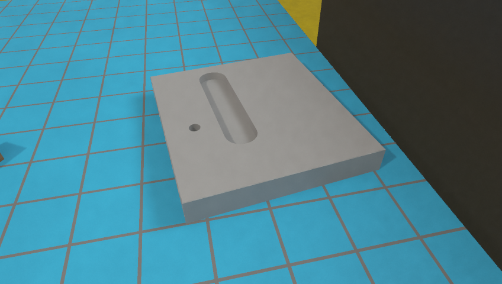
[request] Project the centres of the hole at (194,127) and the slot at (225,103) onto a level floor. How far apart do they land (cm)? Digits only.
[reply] 4
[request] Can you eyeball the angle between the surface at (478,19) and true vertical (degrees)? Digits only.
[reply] 0
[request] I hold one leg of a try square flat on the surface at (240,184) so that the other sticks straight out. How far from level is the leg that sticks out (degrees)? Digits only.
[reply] 88
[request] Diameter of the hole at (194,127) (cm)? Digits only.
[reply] 1
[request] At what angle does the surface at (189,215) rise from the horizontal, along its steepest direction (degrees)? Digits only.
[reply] 90
